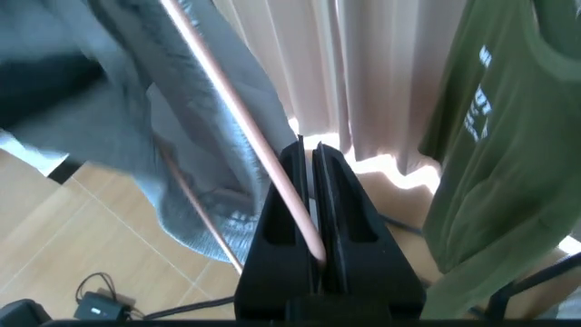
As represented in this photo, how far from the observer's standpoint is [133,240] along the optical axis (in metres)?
1.400

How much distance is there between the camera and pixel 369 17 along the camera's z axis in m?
0.652

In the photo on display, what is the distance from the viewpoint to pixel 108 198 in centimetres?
156.5

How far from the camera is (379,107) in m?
0.894

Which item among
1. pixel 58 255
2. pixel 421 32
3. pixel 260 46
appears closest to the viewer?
pixel 421 32

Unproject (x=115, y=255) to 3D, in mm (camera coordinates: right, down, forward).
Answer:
(-824, 437, 1383)

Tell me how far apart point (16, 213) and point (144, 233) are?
93.2cm

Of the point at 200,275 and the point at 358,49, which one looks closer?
the point at 358,49

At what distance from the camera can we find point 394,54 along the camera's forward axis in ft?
2.336

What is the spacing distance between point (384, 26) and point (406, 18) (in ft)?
0.166

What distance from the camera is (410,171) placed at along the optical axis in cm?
107.7

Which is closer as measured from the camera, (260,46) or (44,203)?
(260,46)

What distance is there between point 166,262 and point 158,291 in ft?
0.383

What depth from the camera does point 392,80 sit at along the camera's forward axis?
2.559 ft

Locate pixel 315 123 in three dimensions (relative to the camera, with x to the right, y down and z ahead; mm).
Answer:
(98, -152, 1107)

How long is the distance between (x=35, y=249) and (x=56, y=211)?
0.693ft

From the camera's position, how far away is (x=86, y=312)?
1.227 m

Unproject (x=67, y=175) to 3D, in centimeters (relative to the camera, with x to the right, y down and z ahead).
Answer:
(-130.4, 7.1, 170.9)

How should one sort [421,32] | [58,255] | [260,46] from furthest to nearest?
[58,255], [260,46], [421,32]

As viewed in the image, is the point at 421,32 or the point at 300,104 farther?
the point at 300,104

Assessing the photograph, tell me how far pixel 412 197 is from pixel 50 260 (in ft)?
5.686

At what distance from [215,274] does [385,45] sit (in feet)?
3.417

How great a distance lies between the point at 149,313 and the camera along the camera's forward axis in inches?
46.97
